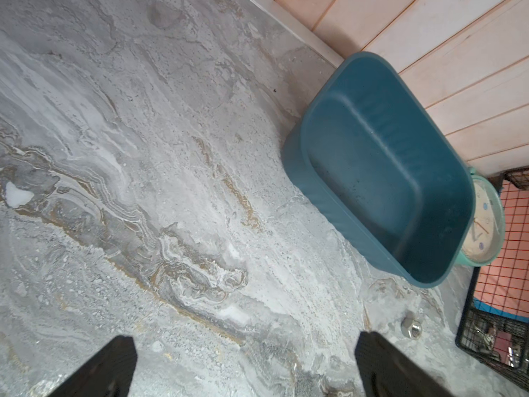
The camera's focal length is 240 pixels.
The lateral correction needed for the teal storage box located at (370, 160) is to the right.
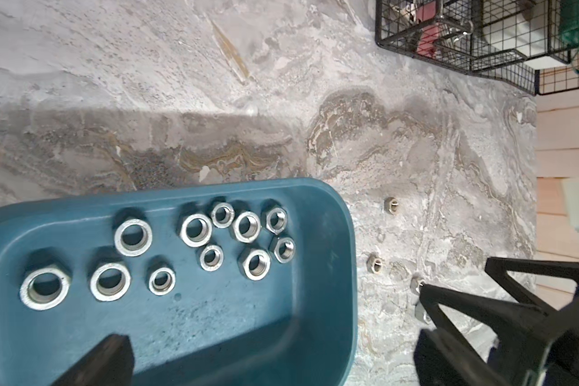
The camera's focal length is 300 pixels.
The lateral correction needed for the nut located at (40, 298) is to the left.
